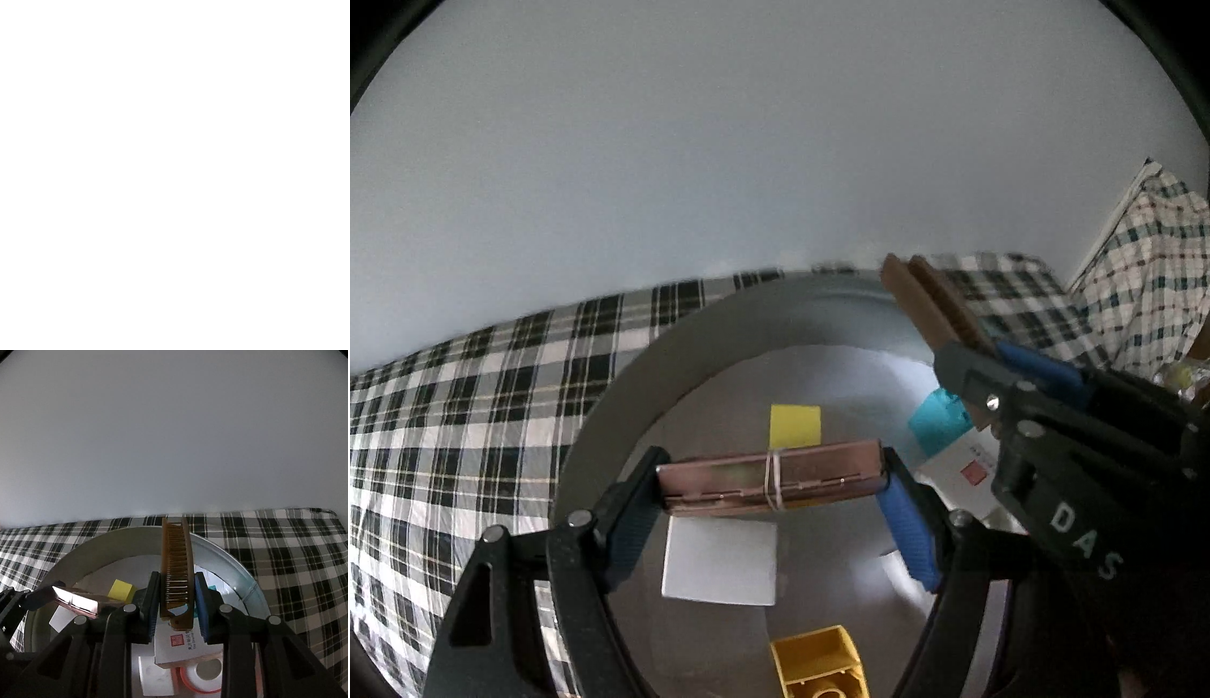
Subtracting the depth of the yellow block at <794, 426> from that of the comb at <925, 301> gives -1.2 inches.
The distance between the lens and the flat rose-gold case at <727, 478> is 3.8 inches.
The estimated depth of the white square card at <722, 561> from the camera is 3.8 inches.
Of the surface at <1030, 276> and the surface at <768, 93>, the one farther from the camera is the surface at <1030, 276>.
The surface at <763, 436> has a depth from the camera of 7.2 inches.
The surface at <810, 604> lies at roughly 5.2 inches from the camera.
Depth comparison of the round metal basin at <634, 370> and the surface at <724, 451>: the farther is the surface at <724, 451>.
